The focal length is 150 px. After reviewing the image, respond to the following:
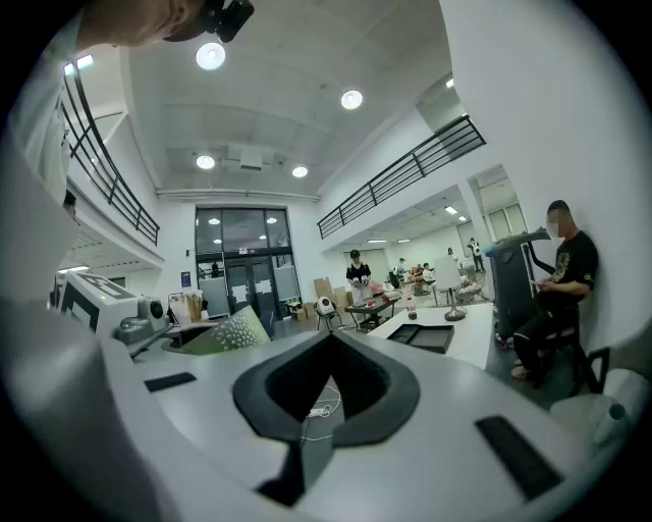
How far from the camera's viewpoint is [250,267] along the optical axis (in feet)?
16.789

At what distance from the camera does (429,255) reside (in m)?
5.912

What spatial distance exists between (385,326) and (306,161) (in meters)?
6.168

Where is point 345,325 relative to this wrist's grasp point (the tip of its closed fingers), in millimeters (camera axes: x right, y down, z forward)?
(384, 1437, 3228)

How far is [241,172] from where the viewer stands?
176.67 inches

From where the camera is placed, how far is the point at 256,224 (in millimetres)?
5540

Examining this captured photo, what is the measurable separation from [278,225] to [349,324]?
464.4cm

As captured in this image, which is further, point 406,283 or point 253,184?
point 406,283

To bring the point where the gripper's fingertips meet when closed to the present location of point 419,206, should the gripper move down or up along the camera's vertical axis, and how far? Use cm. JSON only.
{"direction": "up", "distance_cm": 137.0}

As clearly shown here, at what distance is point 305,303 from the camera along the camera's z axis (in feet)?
18.623

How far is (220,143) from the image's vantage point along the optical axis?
3333mm

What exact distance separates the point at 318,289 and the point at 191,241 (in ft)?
15.715

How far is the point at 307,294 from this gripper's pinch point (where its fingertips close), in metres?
5.914

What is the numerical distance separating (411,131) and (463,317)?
14.624 ft

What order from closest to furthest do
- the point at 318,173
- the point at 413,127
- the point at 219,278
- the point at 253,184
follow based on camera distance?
the point at 413,127 < the point at 219,278 < the point at 253,184 < the point at 318,173

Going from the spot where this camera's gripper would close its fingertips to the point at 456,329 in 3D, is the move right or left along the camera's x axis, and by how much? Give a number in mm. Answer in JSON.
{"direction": "right", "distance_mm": 665}

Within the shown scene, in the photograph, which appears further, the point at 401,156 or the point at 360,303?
the point at 401,156

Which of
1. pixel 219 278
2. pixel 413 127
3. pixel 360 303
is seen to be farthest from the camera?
pixel 219 278

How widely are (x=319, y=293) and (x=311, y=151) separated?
526.8 cm

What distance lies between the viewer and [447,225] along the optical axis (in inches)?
213.47

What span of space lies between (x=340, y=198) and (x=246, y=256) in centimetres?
400.6

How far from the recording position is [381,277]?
700.3cm

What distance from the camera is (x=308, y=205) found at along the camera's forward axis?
6.517m

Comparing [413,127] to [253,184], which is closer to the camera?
[413,127]

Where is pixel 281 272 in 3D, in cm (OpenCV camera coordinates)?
(-181.0, 47.8, 570.7)

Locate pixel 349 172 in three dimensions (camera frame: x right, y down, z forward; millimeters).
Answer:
(714, -3023, 4892)

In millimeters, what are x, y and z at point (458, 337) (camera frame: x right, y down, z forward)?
(608, 365, 550)
